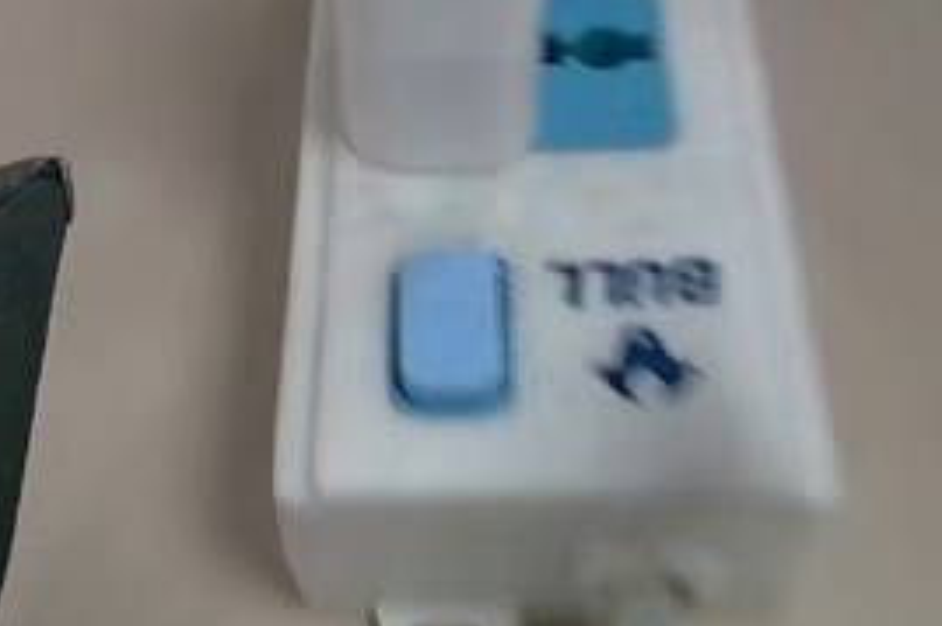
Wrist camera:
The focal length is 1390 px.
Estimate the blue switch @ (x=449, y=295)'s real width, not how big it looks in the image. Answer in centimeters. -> 1.2
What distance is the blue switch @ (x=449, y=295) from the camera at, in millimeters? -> 149
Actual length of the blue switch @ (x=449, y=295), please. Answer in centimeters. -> 1.8
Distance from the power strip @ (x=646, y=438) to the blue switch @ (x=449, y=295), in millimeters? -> 25
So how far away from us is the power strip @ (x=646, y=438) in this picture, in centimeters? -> 14.1
